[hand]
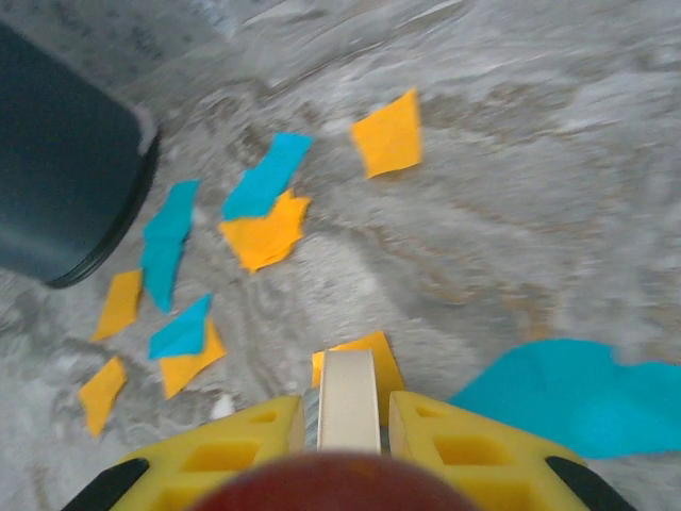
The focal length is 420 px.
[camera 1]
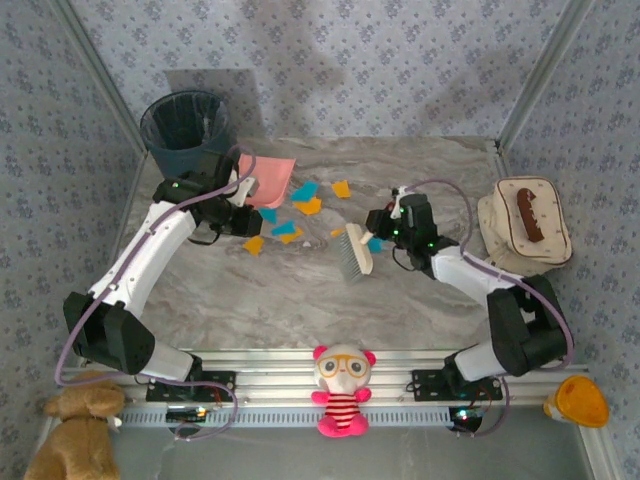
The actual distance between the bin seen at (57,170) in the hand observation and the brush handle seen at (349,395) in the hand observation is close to 37.1 cm.
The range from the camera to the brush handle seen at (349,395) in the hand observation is 15.4 cm.
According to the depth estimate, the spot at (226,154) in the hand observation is 38.9 cm from the camera.
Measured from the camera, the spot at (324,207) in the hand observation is 29.6 cm away.
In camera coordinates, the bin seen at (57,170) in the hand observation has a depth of 38.0 cm.
